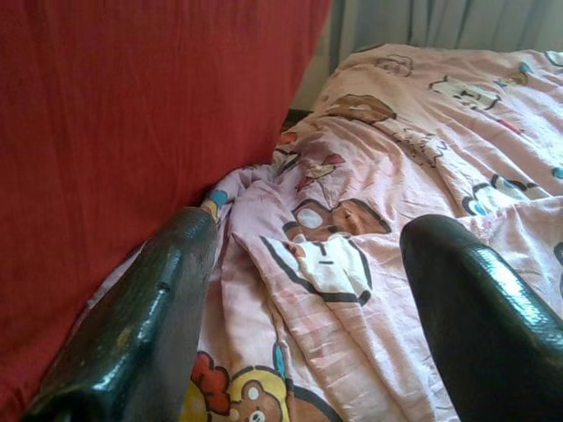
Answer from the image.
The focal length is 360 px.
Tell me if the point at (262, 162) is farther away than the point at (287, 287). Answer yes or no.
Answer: Yes
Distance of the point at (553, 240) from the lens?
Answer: 49.7 cm
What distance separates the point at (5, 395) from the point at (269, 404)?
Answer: 21.6 cm
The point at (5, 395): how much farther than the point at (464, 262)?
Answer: 21.8 cm
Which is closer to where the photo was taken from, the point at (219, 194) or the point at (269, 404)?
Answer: The point at (269, 404)
